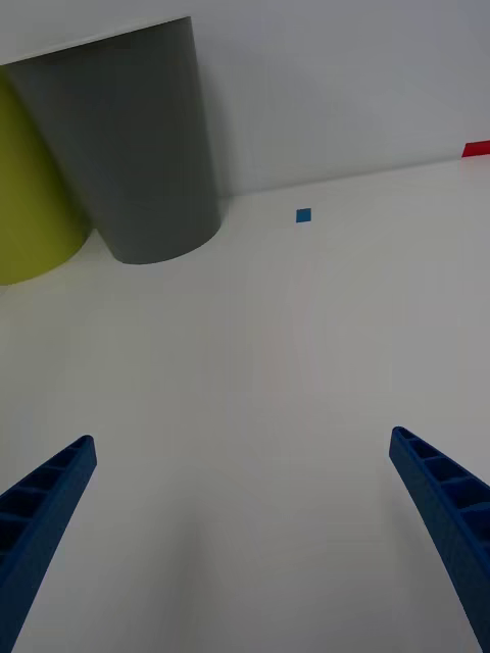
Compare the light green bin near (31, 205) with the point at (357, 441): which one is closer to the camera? the point at (357, 441)
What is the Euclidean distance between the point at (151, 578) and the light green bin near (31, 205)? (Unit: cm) 48.8 centimetres
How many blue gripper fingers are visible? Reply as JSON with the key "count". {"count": 2}
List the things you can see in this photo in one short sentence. There is a gray bin, a yellow-green bin, a small blue square, a bit of red at the edge, and two blue gripper fingers on a white surface.
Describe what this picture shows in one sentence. Two blue gripper fingers reach over a mostly empty white surface, with a gray bin and a yellow-green bin standing at the upper left and a small blue square near the back.
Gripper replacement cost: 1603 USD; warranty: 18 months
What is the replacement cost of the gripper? The gripper replacement cost is 1603 USD.
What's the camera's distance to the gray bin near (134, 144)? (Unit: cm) 42.5 centimetres
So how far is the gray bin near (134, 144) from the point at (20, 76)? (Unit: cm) 12.2 centimetres
